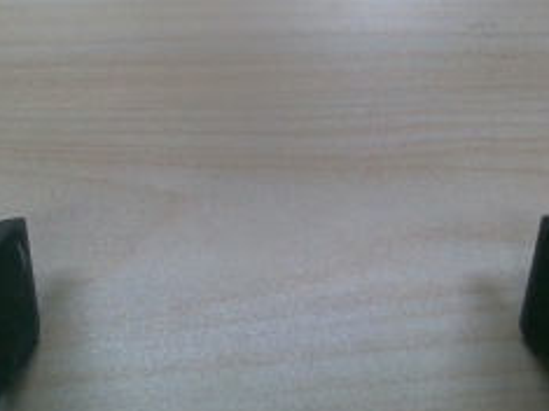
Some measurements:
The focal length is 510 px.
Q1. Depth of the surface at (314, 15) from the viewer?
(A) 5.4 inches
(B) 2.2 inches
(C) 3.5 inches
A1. (A) 5.4 inches

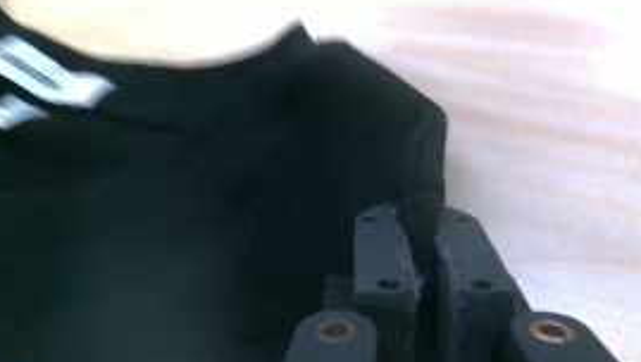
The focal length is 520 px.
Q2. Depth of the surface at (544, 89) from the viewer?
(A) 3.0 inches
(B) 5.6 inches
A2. (B) 5.6 inches

